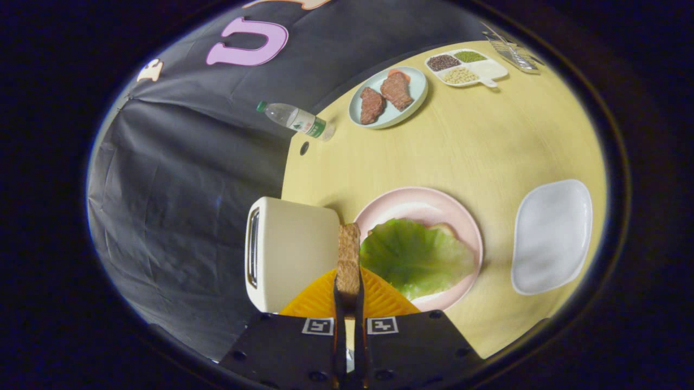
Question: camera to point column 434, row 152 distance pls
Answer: Roughly 250 mm

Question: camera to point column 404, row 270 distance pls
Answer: Roughly 195 mm

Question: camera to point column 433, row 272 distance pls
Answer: Roughly 175 mm

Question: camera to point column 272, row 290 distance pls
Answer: Roughly 211 mm

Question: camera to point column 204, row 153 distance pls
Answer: Roughly 582 mm

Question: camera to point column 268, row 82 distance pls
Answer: Roughly 483 mm

